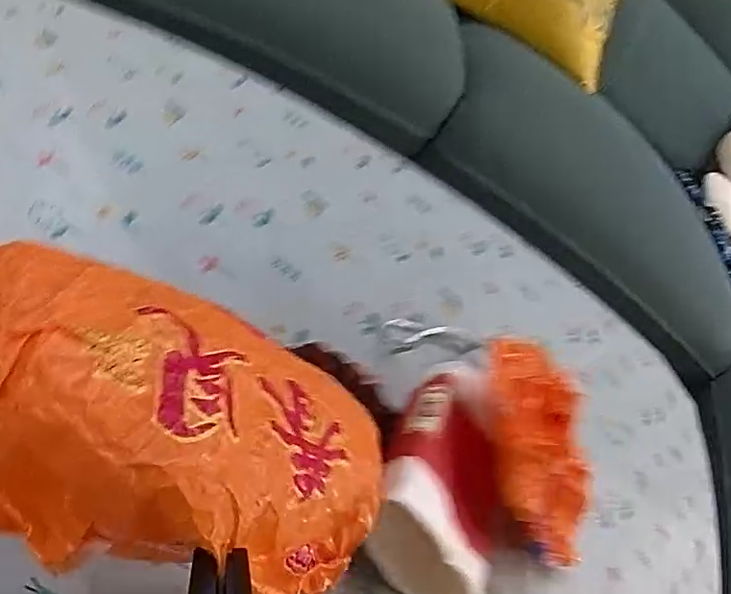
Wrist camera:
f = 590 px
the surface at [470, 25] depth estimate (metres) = 0.98
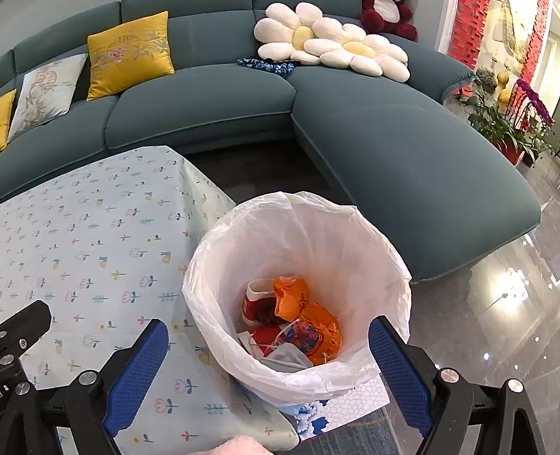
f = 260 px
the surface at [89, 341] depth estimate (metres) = 0.23
